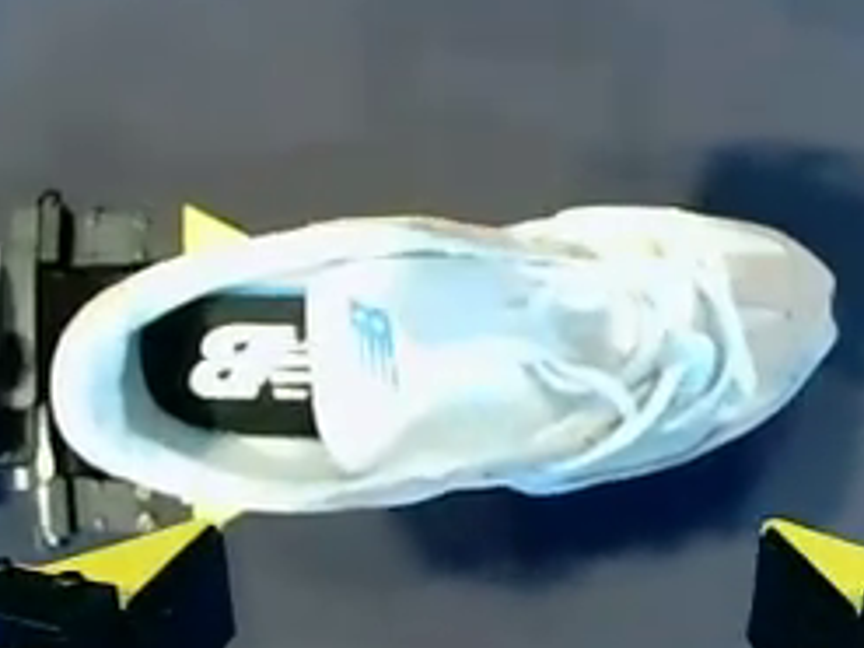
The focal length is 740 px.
Prompt: If the insole is towed to the left on screen, is it being pulled toward the shoe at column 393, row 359?
Response: no

Prompt: Seen from the camera, is the motion right or left when the hand shifts sideways from where the shoe is to where the insole is?
Response: left

